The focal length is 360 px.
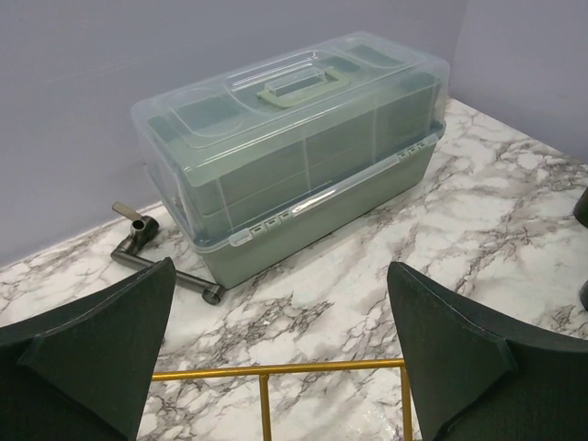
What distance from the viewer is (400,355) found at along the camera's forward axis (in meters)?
0.427

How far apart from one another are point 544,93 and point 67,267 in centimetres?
91.9

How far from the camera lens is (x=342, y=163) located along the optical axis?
468 mm

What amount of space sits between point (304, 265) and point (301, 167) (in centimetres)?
15.9

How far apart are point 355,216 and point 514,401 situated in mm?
511

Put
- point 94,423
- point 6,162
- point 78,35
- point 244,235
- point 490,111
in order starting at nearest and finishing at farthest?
point 94,423, point 244,235, point 78,35, point 6,162, point 490,111

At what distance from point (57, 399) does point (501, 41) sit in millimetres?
913

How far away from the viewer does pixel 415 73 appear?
18.92 inches

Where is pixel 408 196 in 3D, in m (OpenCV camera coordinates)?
(0.191, -0.049, 0.616)

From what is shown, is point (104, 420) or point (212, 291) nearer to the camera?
point (104, 420)

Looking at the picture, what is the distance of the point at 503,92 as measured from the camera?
30.57 inches

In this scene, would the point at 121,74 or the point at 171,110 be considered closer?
the point at 171,110

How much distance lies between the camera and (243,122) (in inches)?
16.14

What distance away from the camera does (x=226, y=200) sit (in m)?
0.396

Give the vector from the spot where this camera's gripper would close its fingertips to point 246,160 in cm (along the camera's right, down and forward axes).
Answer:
(-4.7, -8.8, 23.6)

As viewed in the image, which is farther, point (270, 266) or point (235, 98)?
point (270, 266)

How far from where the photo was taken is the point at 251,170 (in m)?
0.394

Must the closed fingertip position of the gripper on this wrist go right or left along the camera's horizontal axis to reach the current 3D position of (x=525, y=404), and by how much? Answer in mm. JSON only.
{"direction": "right", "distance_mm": 47}

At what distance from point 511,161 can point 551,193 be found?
0.097 metres

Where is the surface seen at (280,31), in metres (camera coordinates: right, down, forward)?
(-0.027, -0.316, 0.585)

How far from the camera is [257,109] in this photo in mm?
428

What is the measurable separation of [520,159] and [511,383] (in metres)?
0.730

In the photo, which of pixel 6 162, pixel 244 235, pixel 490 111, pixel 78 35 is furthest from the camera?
pixel 490 111

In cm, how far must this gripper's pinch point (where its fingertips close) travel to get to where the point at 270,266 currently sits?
38.3

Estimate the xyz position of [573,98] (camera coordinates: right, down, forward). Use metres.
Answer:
(0.519, -0.237, 0.668)

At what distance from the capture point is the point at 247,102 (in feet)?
1.451

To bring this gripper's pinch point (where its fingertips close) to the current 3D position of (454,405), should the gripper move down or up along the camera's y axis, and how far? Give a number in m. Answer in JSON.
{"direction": "down", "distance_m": 0.026}
